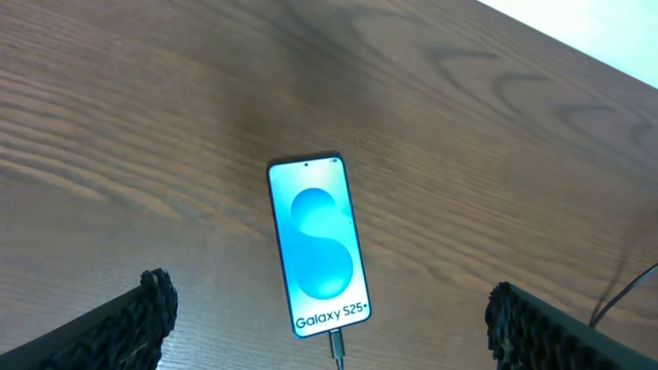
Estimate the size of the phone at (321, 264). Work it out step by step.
Physical span ≈ 16.0 cm
Opposite edges: (302, 156), (333, 328)
Apparent span = sqrt((333 - 302)^2 + (328 - 156)^2) = 175 px
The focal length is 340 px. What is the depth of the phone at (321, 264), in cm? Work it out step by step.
Distance = focal length * physical span / apparent span = 340 * 16.0 / 175 = 31.1 cm
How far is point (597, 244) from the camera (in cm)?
42.2
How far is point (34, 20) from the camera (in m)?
0.28
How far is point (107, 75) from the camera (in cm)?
28.5
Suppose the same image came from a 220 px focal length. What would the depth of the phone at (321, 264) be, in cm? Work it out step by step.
Distance = focal length * physical span / apparent span = 220 * 16.0 / 175 = 20.1 cm
